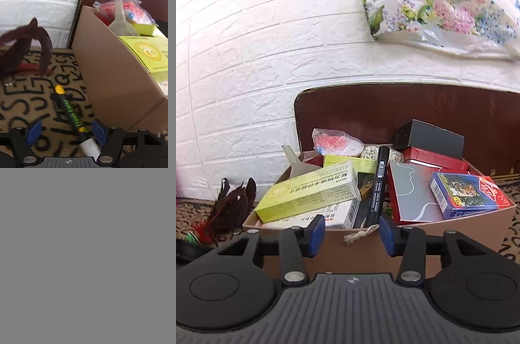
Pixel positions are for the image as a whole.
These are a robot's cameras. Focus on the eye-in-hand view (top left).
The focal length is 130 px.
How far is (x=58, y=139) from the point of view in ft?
0.521

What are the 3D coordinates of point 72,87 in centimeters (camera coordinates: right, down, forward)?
(-2.1, 0.6, 23.2)

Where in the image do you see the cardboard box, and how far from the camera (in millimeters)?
[114,84], 158 millimeters

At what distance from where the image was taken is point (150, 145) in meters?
0.066

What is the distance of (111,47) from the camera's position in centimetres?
16.3

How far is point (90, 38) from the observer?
0.227m

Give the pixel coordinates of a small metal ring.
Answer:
[10, 84]

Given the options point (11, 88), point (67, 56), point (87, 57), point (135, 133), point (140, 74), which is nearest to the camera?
point (135, 133)

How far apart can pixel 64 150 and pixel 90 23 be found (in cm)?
21.5

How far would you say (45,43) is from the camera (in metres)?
0.161

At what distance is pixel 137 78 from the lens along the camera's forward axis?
12.0 cm

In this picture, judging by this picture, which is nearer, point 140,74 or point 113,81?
point 140,74

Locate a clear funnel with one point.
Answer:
[121,20]

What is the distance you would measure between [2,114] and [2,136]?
94 millimetres

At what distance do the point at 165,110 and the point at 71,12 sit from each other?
11.30 inches

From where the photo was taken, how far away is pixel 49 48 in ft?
0.535

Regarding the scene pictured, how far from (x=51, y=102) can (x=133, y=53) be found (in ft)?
0.451

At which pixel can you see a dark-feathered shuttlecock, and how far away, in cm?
[7,60], 18.1 cm

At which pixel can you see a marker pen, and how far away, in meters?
[71, 110], 0.187 meters

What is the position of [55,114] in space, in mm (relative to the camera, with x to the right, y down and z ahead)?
(-41, 44, 184)

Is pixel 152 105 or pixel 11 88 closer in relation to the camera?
pixel 152 105

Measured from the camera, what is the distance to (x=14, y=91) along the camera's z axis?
0.186 metres
